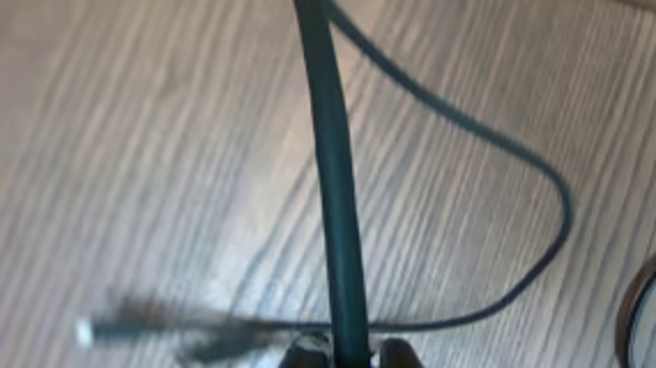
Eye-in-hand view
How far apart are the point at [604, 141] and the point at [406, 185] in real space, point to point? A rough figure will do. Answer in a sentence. Taking depth into account, the point at [604, 141] and the point at [406, 185] are 10 cm apart.
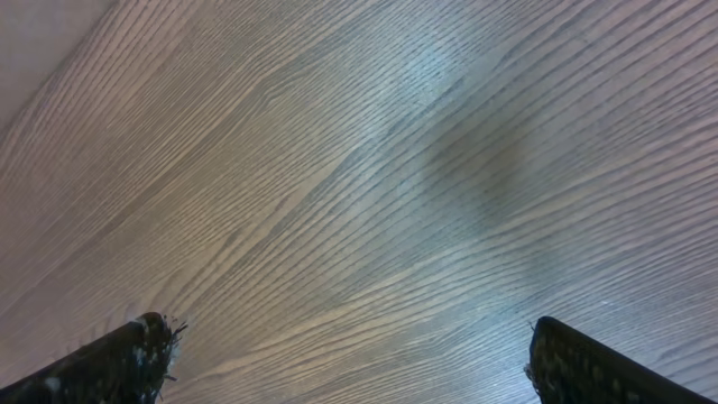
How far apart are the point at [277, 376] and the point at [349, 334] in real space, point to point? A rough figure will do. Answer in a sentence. Taking depth into account, the point at [277, 376] and the point at [349, 334] are 11 cm apart.
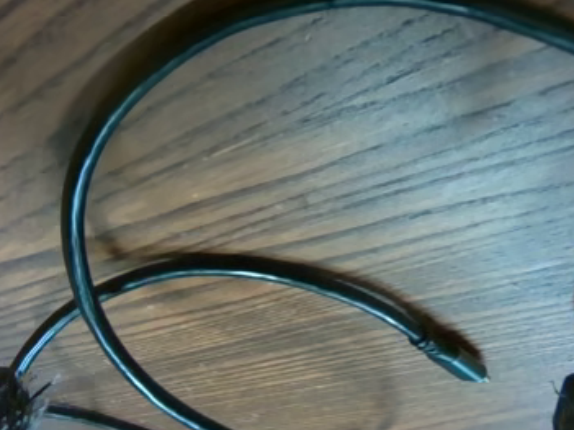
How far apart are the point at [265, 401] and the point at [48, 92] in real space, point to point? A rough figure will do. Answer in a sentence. Taking depth into account, the point at [265, 401] and the point at [48, 92] are 16 cm apart.
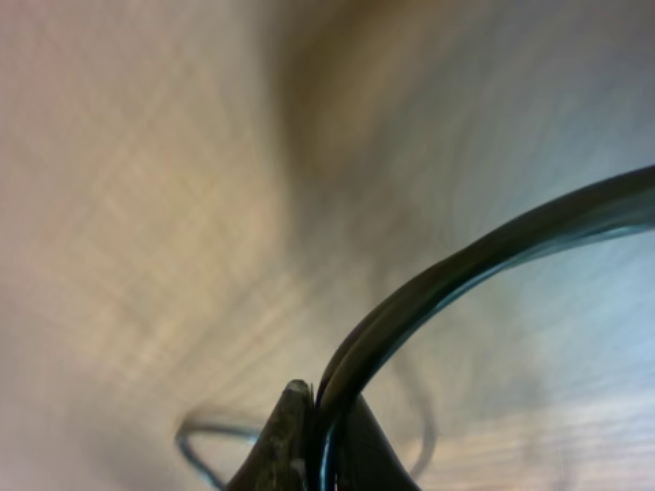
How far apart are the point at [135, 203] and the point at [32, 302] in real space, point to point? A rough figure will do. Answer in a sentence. Taking depth into account, the point at [135, 203] and the point at [32, 302] are 11 cm apart.
